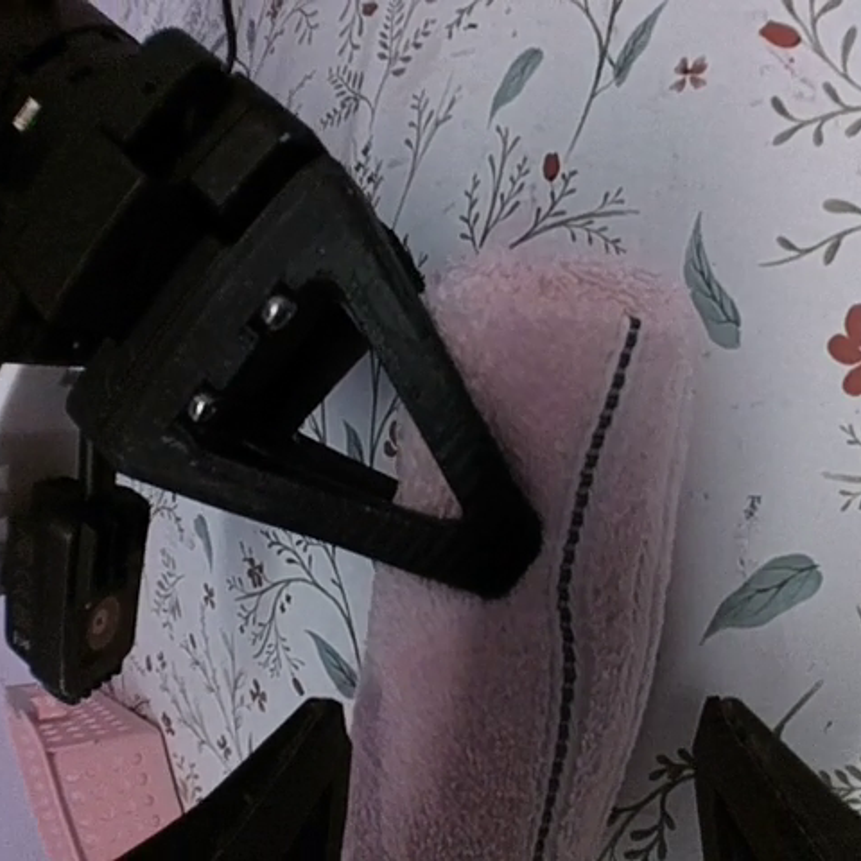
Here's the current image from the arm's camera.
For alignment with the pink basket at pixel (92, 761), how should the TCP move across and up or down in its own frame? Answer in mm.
249 mm left, 202 mm down.
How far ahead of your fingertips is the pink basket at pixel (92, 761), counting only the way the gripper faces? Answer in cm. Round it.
Roughly 8 cm.
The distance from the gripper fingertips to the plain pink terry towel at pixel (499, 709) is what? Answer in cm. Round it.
Roughly 2 cm.
